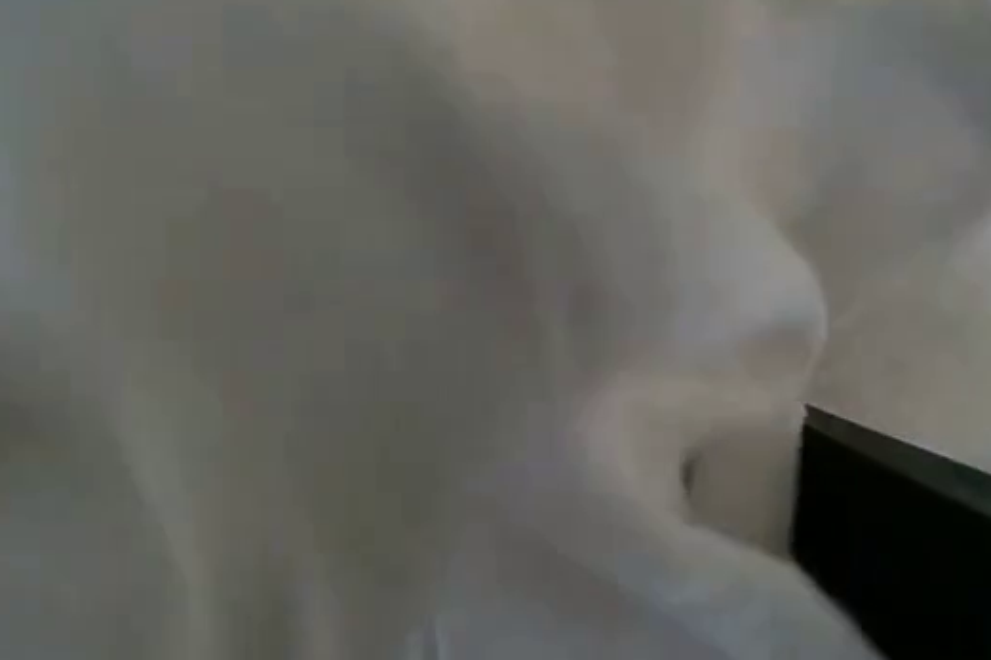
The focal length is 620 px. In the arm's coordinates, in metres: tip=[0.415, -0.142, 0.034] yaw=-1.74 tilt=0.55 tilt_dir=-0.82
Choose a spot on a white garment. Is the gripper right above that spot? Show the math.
White garment: pixel (349, 252)
Where the gripper would land: (523, 423)
Error right in the image ~ -0.029 m
Error up in the image ~ 0.029 m
Image right, in the arm's axes = (cos(yaw), sin(yaw)) = (cos(-1.74), sin(-1.74)) = (-0.168, -0.986)
Image up, in the arm's axes = (-sin(yaw), cos(yaw)) = (0.986, -0.168)
Move = error right * image right + error up * image up = -0.029 * (-0.168, -0.986) + 0.029 * (0.986, -0.168) = (0.033, 0.024) m
Target = tip + move = (0.415, -0.142) + (0.033, 0.024) = (0.448, -0.118) m
Distance to move = sqrt(0.033**2 + 0.024**2) = 0.041 m
Lined up (within 0.02 m)? 0.041 >= 0.02, so no
